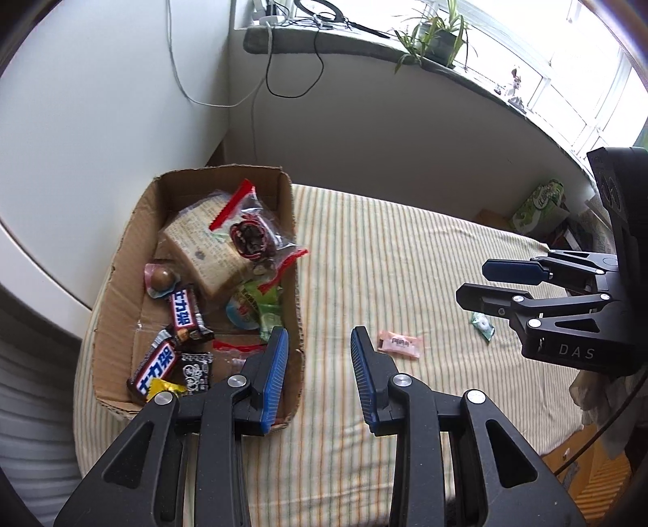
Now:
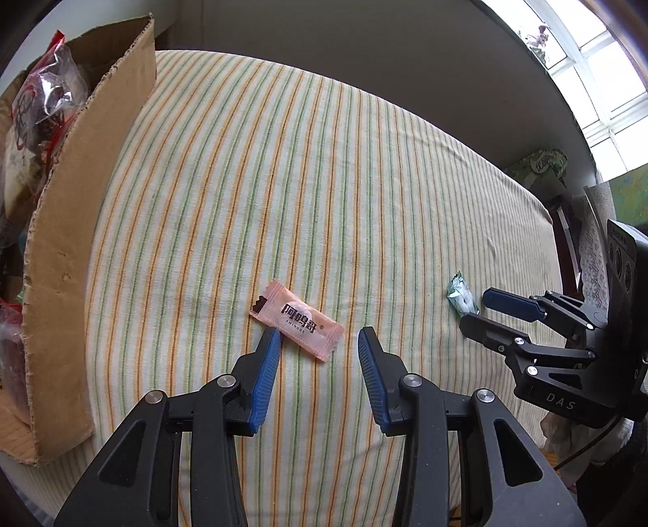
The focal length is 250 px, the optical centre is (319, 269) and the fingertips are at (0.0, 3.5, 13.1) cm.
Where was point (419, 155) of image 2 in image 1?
[442, 243]
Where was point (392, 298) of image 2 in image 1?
[441, 327]
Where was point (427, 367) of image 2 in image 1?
[468, 366]
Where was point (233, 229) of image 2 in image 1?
[362, 303]
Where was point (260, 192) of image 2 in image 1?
[370, 283]
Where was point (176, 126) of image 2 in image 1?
[312, 247]
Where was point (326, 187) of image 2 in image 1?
[399, 276]
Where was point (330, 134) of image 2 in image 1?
[394, 243]
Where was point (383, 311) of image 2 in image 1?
[438, 334]
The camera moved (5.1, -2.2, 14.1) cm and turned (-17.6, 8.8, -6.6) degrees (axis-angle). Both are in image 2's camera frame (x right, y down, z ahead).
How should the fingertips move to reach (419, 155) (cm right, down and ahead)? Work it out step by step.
Match in image 1: (442, 243)
Lens distortion: too large to triangulate
Depth ≈ 19.4 cm
Right of the camera ≈ 8.9 cm
Down from the camera ≈ -10.2 cm
Offset = (right, down, depth) − fingertips = (8.9, -10.2, 19.4) − (0.0, 3.5, 13.1) = (8.9, -13.7, 6.3) cm
Would the fingertips close on that exact spot? no
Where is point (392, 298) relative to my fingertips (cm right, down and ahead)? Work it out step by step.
Match in image 1: (441, 327)
Lens distortion: too large to triangulate
Depth ≈ 15.3 cm
Right of the camera = (x − centre x) × depth ÷ focal length = (392 − 319) × 15.3 ÷ 250 = 4.5 cm
Down from the camera = (y − centre y) × depth ÷ focal length = (298 − 269) × 15.3 ÷ 250 = 1.8 cm
Offset = (right, down, depth) − fingertips = (4.5, 1.8, 15.3) − (0.0, 3.5, 13.1) = (4.5, -1.7, 2.2) cm
Would the fingertips close on that exact spot? no
